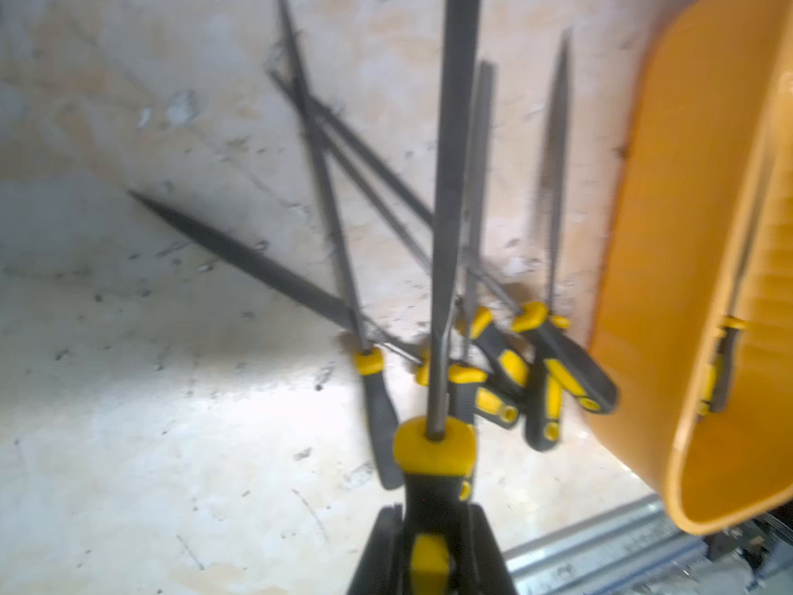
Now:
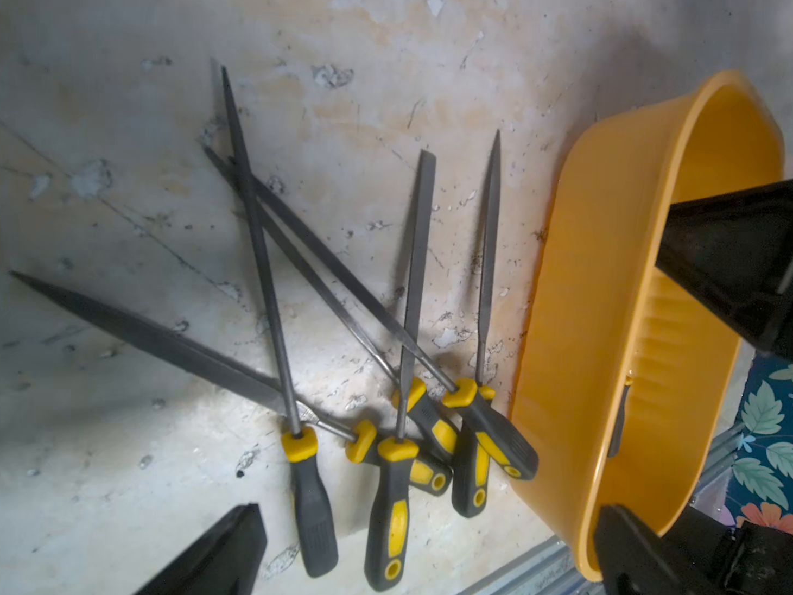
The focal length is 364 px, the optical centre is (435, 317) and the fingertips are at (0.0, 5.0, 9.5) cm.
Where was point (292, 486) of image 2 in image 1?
[366, 405]
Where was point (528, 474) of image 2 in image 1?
[608, 407]
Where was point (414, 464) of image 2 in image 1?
[480, 390]
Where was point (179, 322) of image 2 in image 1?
[259, 242]
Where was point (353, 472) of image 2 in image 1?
[422, 398]
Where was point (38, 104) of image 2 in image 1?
[138, 42]
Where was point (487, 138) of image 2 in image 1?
[554, 39]
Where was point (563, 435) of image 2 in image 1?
[651, 370]
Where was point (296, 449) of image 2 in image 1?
[365, 364]
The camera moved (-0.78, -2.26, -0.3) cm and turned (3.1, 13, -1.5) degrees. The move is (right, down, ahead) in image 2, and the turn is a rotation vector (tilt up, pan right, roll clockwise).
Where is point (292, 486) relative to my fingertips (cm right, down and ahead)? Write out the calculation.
In image 1: (366, 405)
Lens distortion: small, but non-square pixels can throw off triangulation
Depth ≈ 15.3 cm
Right of the camera ≈ -6.0 cm
Down from the camera ≈ 6.7 cm
Offset = (right, down, depth) − fingertips = (-6.0, 6.7, 15.3) − (0.0, 5.0, 9.5) = (-6.0, 1.7, 5.8) cm
Between the fingers? no
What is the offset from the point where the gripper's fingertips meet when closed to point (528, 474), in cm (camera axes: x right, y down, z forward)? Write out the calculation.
In image 1: (608, 407)
Lens distortion: small, but non-square pixels can throw off triangulation
Depth ≈ 17.3 cm
Right of the camera ≈ 4.4 cm
Down from the camera ≈ 7.0 cm
Offset = (right, down, depth) − fingertips = (4.4, 7.0, 17.3) − (0.0, 5.0, 9.5) = (4.4, 2.0, 7.8) cm
Between the fingers? no
